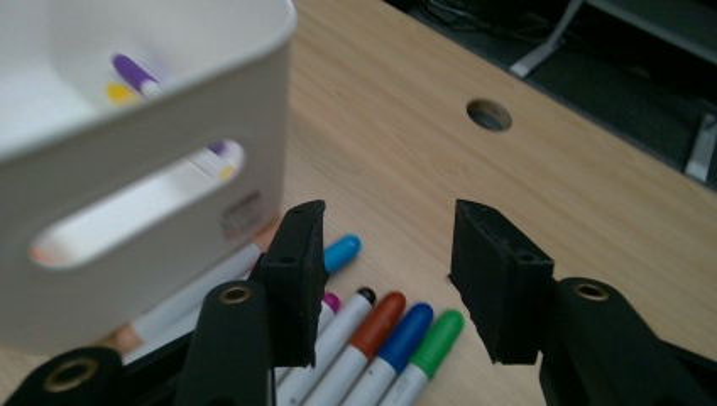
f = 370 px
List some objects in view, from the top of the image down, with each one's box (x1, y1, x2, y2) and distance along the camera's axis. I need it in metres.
- white plastic bin: [0, 0, 296, 354], 0.241 m
- purple marker: [112, 54, 161, 96], 0.291 m
- yellow marker: [105, 83, 139, 105], 0.298 m
- orange marker: [110, 218, 279, 354], 0.194 m
- blue marker: [325, 233, 362, 274], 0.242 m
- orange marker: [304, 291, 406, 406], 0.210 m
- purple marker: [274, 293, 340, 384], 0.221 m
- blue marker: [342, 303, 433, 406], 0.208 m
- green marker: [380, 310, 463, 406], 0.219 m

